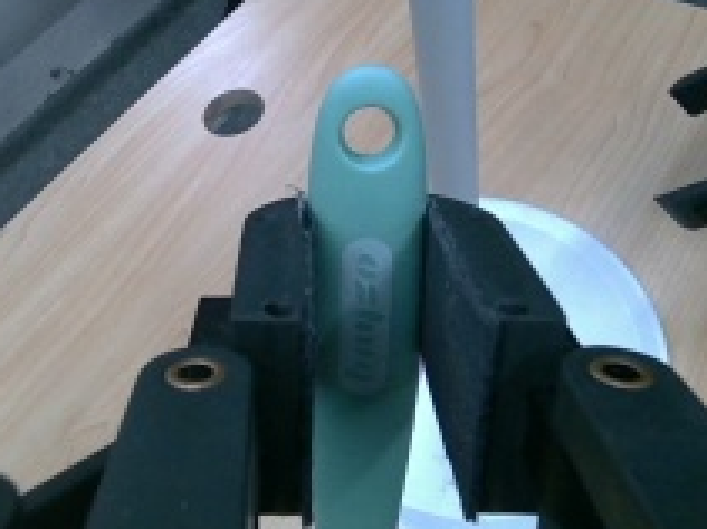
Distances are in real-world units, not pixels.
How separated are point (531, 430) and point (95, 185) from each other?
1.652 ft

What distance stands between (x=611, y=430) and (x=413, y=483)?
1.092 feet

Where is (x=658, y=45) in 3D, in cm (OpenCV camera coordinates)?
(21.4, -15.6, 52.3)

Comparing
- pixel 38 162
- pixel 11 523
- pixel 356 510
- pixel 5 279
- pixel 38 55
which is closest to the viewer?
pixel 11 523

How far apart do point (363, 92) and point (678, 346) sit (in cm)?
36.8

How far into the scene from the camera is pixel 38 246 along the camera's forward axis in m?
0.51

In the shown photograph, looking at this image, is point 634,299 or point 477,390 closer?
point 477,390

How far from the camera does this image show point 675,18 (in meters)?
0.53

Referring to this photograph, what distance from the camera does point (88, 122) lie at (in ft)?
4.69

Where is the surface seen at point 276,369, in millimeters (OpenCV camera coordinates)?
(-8, 11, 77)

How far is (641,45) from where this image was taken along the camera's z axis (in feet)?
1.73

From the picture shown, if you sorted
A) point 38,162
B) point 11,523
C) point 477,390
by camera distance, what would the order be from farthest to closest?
point 38,162
point 477,390
point 11,523

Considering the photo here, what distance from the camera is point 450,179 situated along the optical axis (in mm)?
282

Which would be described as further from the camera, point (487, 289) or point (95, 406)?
point (95, 406)

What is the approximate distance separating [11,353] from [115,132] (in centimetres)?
19.1

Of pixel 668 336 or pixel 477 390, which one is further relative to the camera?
pixel 668 336

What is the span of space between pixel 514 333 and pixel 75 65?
164.2cm

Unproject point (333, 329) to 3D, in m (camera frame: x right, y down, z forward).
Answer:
(-0.003, 0.010, 0.110)

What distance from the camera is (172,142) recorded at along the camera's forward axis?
21.41 inches

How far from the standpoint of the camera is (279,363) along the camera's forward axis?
7.7cm

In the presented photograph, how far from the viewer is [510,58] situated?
537mm

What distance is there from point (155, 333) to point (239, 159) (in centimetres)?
14.5

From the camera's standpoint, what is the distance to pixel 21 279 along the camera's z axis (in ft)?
1.63
